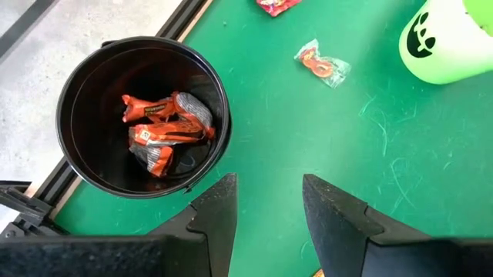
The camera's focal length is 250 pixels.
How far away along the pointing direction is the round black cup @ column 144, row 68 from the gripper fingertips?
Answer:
Still 0.179 metres.
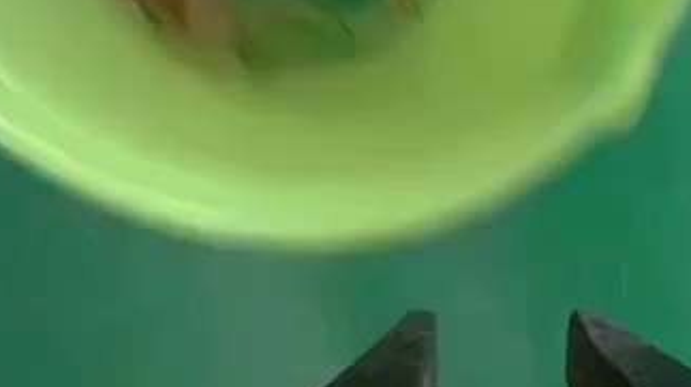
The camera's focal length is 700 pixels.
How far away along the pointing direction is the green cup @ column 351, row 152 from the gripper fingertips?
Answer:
Still 0.052 metres.
